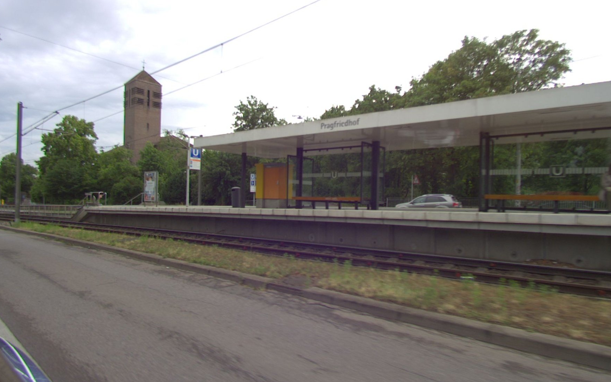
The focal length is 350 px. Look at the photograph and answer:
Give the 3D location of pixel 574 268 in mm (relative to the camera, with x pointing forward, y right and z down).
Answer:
(7187, 5498, 1536)

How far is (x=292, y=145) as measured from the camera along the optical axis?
14.0 metres

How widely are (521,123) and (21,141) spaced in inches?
1037

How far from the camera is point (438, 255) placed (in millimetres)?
9236

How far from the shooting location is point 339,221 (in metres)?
10.4

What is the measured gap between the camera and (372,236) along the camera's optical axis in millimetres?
10432

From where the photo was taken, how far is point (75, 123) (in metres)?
77.3

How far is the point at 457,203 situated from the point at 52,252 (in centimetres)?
2161

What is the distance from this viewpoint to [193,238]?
13664 mm

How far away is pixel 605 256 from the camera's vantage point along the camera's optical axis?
7132 millimetres

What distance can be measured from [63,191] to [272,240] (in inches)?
2552

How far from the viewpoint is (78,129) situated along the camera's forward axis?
2967 inches

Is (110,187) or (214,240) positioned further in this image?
(110,187)

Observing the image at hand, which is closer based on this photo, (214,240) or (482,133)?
(482,133)

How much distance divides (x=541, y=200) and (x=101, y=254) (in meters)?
12.4

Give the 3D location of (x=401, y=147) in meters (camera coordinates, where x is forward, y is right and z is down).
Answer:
(13.68, 3.76, -1.67)

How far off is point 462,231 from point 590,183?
4489cm

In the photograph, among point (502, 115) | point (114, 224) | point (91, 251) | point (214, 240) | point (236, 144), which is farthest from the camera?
point (114, 224)

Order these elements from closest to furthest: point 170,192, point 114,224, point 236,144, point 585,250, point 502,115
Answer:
point 585,250 < point 502,115 < point 236,144 < point 114,224 < point 170,192

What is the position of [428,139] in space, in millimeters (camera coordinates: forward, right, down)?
(11770, 4149, -1693)

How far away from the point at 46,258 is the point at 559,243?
1255cm

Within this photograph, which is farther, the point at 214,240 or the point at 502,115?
the point at 214,240

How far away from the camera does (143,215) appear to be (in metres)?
18.1
